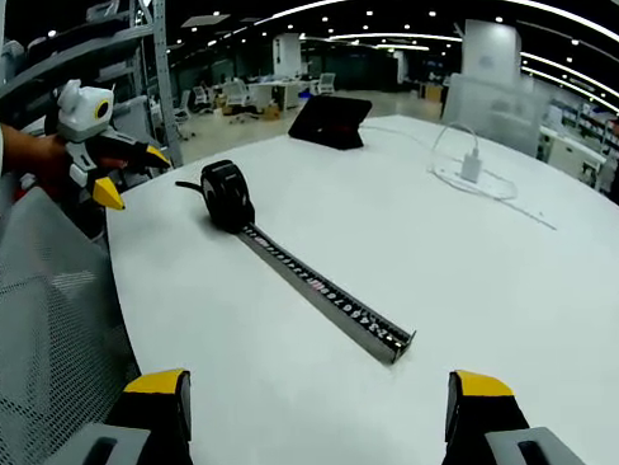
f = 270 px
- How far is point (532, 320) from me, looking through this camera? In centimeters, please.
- 19.8 cm
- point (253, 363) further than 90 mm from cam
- Yes
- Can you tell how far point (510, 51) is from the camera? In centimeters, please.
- 313.0 cm
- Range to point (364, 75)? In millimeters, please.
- 5317 mm
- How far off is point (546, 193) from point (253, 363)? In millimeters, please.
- 686 mm
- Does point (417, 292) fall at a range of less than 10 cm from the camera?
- No
